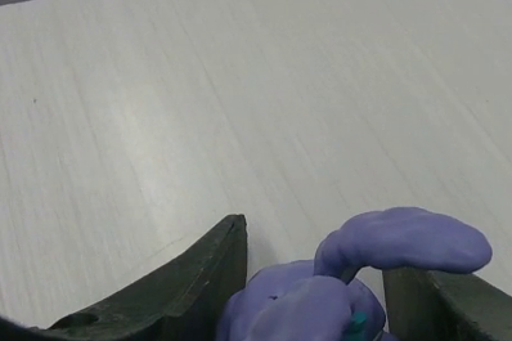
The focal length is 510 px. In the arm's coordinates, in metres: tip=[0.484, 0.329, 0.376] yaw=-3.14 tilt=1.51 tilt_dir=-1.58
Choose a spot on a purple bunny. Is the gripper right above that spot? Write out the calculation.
Purple bunny: at (301, 333)
Spot straight below the gripper: (309, 240)
Error right in the picture ≈ -0.009 m
Error up in the picture ≈ -0.047 m
Picture right, in the arm's axes = (cos(yaw), sin(yaw)) = (cos(-3.14), sin(-3.14)) = (-1.000, -0.002)
Picture up, in the arm's axes = (-sin(yaw), cos(yaw)) = (0.002, -1.000)
Move = error right × picture right + error up × picture up = -0.009 × (-1.000, -0.002) + (-0.047) × (0.002, -1.000) = (0.009, 0.047) m
New position = tip + move = (0.484, 0.329) + (0.009, 0.047) = (0.493, 0.376) m
Length of the move = √(0.009² + 0.047²) = 0.048 m
Lined up (within 0.02 m)? 0.048 ≥ 0.02, so no
